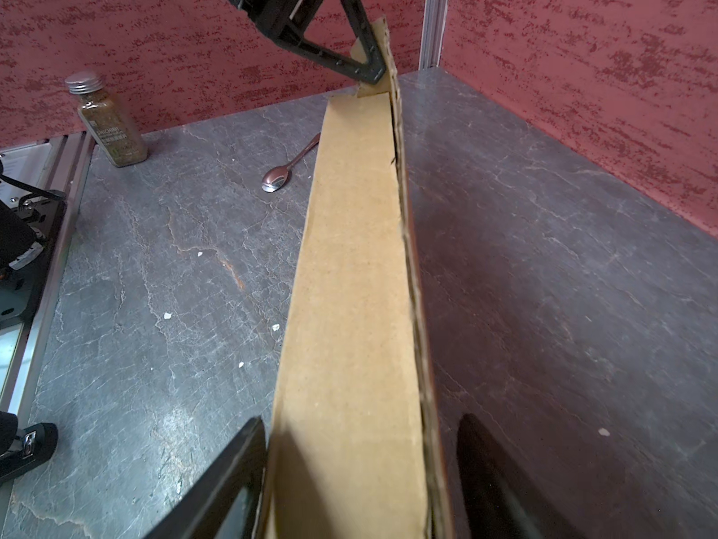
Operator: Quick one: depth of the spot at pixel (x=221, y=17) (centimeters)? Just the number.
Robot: 52.7
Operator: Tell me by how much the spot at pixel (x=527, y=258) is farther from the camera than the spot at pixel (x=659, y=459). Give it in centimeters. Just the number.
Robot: 11.7
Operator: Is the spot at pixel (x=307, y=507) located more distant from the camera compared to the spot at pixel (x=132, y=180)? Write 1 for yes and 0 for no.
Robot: 0
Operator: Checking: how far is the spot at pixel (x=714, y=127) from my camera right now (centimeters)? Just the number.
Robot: 34.3
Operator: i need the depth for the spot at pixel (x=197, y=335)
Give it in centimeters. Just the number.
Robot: 29.6
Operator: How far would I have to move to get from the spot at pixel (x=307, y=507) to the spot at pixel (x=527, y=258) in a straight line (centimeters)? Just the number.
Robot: 33.5
